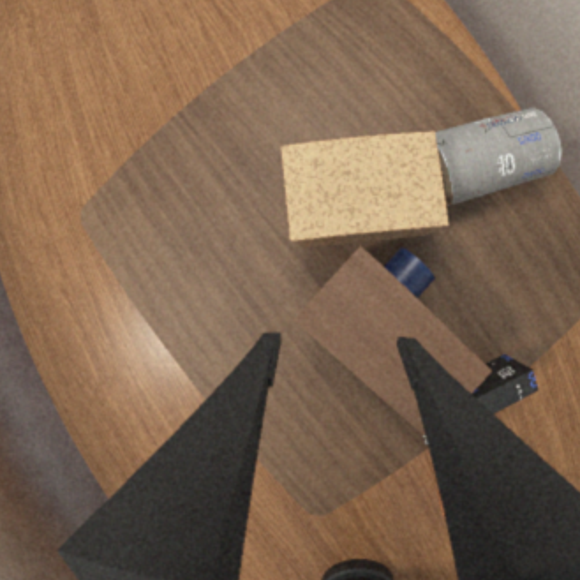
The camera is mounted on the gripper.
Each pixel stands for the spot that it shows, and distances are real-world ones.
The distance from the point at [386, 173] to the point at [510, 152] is 11.9 cm.
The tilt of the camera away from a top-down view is 9°.
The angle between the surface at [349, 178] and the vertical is 90°.
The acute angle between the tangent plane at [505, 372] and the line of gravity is 1°.
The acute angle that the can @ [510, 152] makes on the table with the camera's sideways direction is 19°.
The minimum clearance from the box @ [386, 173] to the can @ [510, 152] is 0.5 cm.
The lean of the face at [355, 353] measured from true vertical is 90°.
